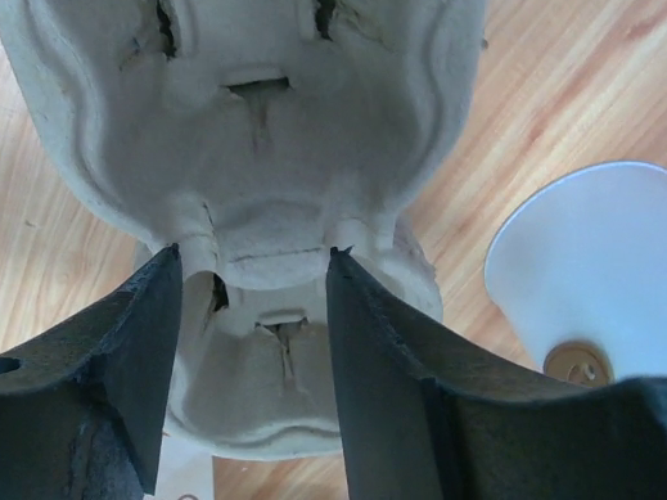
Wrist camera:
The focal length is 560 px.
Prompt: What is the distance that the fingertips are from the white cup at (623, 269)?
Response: 16.3 centimetres

